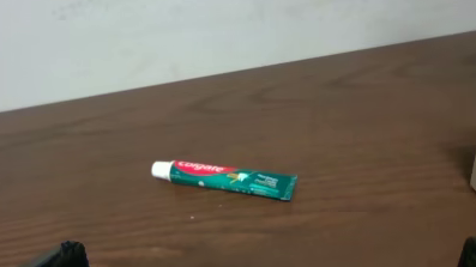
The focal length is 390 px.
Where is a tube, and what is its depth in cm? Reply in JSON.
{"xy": [265, 184], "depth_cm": 36.3}
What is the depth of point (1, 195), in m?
0.42
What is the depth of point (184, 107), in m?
0.54
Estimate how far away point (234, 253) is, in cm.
31.6
